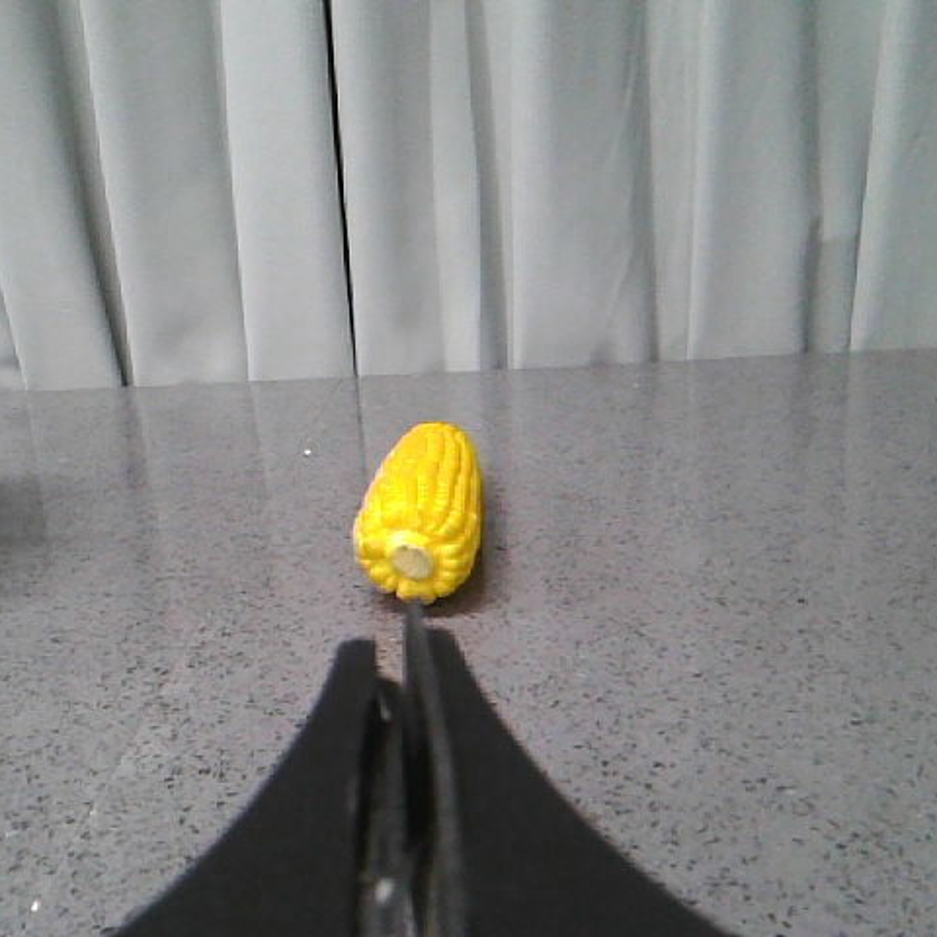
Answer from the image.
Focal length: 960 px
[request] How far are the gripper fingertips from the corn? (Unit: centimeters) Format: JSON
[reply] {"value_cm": 26.0}
